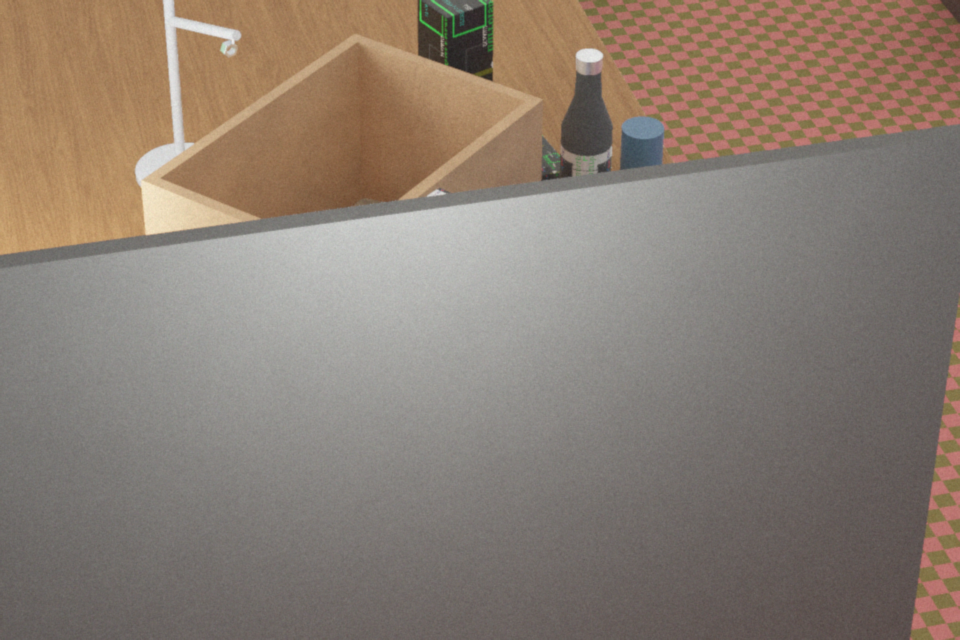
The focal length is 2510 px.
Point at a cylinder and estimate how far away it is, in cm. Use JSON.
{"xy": [641, 143], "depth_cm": 301.5}
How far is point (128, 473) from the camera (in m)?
2.19
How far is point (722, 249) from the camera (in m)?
2.21
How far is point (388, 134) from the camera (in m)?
2.94
